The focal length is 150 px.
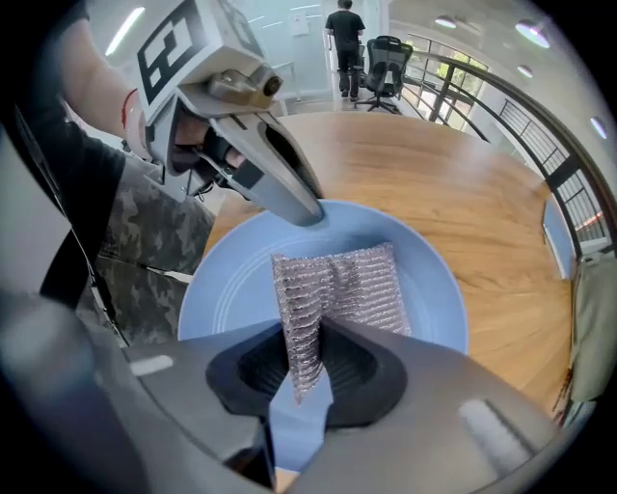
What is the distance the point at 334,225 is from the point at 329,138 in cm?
19.0

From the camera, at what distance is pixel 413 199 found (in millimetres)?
149

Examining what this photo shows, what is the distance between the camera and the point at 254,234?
13.7 centimetres

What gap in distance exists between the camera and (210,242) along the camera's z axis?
0.172 metres

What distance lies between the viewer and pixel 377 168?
0.573 ft

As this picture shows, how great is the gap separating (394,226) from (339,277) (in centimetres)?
6.4

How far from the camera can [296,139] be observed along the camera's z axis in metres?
0.234

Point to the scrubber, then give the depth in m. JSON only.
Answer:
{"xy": [348, 285], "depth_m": 0.117}

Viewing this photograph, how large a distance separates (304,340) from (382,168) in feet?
0.707

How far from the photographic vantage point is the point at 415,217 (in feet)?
0.458

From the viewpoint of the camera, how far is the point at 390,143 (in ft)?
0.628

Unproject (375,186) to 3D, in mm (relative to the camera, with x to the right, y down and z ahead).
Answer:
(82, -74, 163)

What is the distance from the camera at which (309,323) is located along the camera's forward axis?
0.092m

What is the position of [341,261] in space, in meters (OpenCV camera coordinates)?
(0.028, 0.013, 0.121)

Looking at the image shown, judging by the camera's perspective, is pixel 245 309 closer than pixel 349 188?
Yes

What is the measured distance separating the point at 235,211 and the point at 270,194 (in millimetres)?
115

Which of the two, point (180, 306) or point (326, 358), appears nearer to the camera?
point (326, 358)

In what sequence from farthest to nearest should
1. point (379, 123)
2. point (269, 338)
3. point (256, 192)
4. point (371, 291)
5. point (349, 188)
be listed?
1. point (379, 123)
2. point (349, 188)
3. point (371, 291)
4. point (256, 192)
5. point (269, 338)
